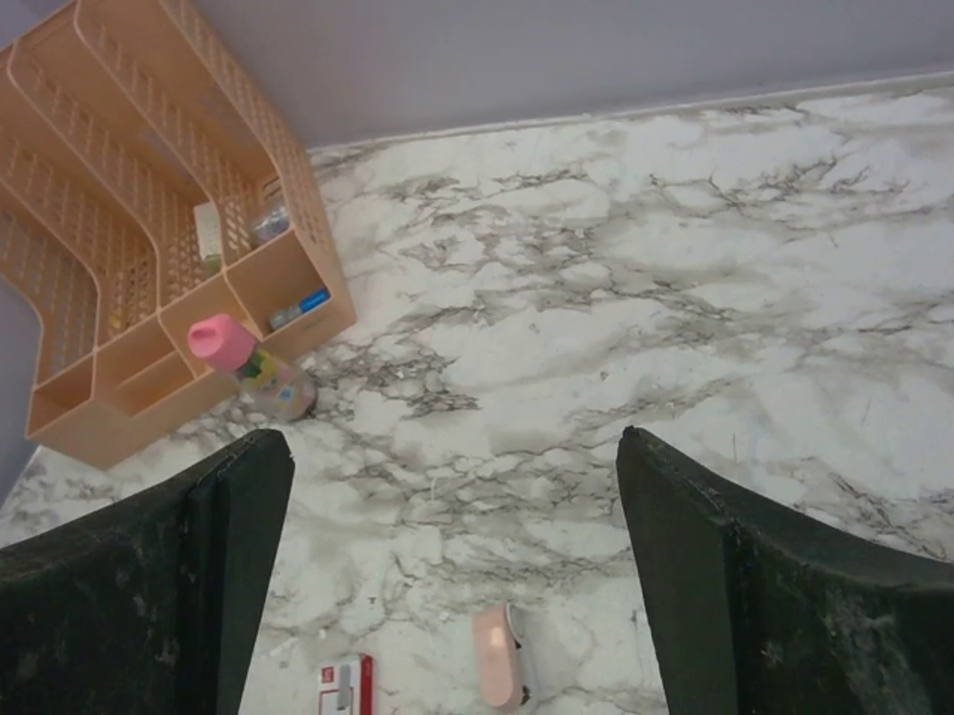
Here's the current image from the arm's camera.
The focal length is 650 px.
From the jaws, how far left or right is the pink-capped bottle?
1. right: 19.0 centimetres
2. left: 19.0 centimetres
2
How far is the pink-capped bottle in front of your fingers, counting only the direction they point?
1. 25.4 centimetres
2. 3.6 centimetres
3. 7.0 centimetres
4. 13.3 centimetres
1
